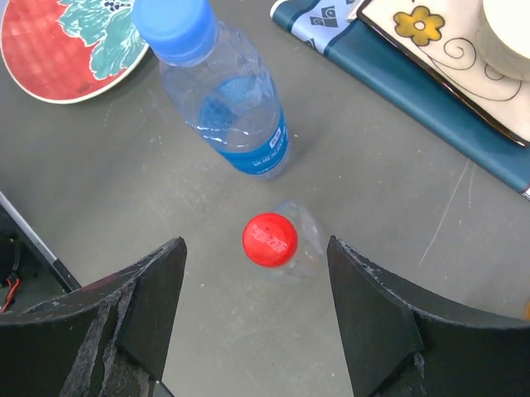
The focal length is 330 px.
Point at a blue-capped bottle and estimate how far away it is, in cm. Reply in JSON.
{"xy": [218, 83], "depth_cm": 16.6}
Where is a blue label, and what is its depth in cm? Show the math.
Location: (258, 161)
Edge pixels: (234, 167), (287, 133)
Size in the image = √((287 - 234)² + (167 - 133)²) = 63 px
Real size ≈ 5.4 cm
Distance from the camera = focal length × real size / size in the image = 330 × 5.4 / 63 = 28.3 cm
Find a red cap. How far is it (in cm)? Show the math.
Location: (269, 235)
Edge pixels: (250, 220), (289, 259)
Size in the image = √((289 - 250)² + (259 - 220)²) = 55 px
Real size ≈ 2.9 cm
Distance from the camera = focal length × real size / size in the image = 330 × 2.9 / 55 = 17.4 cm
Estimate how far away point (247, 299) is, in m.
0.329
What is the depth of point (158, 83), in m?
0.383
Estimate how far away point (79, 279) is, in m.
0.367
